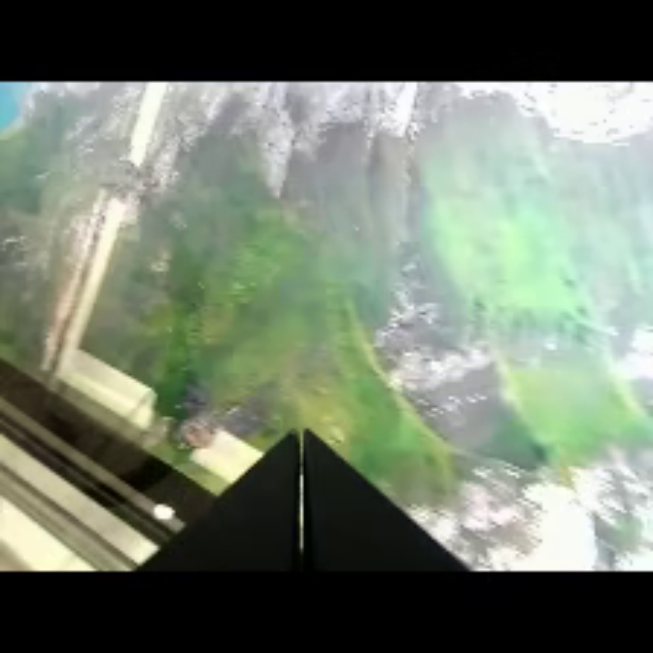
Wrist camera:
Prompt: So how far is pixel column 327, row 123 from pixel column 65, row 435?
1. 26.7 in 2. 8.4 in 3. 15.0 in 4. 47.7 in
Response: 3

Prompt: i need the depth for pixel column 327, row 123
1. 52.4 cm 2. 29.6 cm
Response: 1

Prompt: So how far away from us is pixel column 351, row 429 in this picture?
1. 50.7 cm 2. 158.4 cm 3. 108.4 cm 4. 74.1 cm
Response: 1

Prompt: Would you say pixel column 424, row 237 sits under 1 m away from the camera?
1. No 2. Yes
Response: 2

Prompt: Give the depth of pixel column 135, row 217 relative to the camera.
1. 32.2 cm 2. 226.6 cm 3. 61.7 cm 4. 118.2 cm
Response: 3

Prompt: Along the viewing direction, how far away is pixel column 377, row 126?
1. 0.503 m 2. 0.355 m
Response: 1

